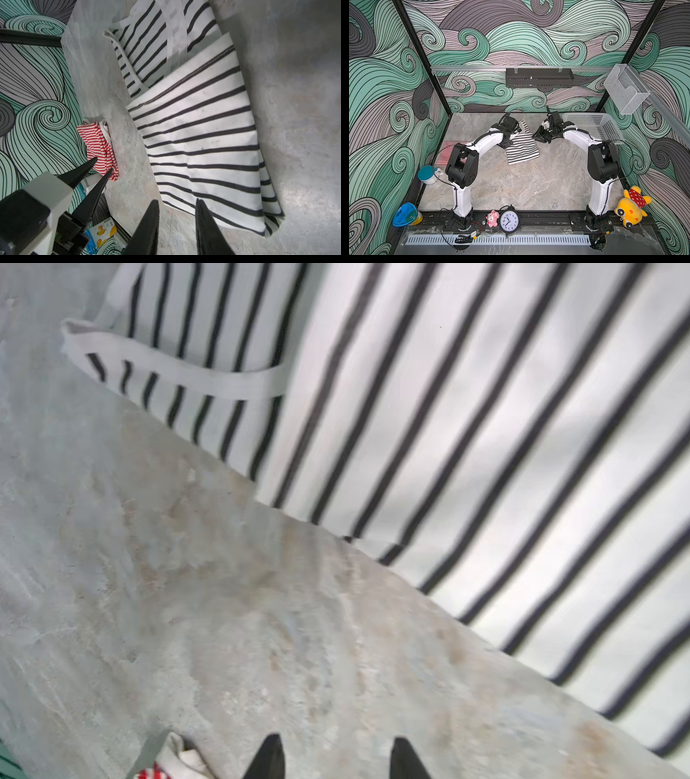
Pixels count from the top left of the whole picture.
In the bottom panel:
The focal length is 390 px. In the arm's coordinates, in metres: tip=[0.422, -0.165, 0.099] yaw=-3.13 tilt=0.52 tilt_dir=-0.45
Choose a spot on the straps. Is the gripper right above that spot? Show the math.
Straps: at (567, 417)
Where the gripper would land: (423, 606)
Gap right in the image ≈ 0.046 m
Gap up in the image ≈ 0.074 m
Image right, in the arm's axes = (cos(yaw), sin(yaw)) = (cos(-3.13), sin(-3.13)) = (-1.000, -0.012)
Image up, in the arm's axes = (-sin(yaw), cos(yaw)) = (0.012, -1.000)
Move = gap right * image right + gap up * image up = 0.046 * (-1.000, -0.012) + 0.074 * (0.012, -1.000) = (-0.045, -0.075) m
Target = tip + move = (0.422, -0.165) + (-0.045, -0.075) = (0.377, -0.240) m
Distance to move = sqrt((-0.045)^2 + (-0.075)^2) = 0.087 m
Lined up (within 0.02 m)? 0.087 >= 0.02, so no
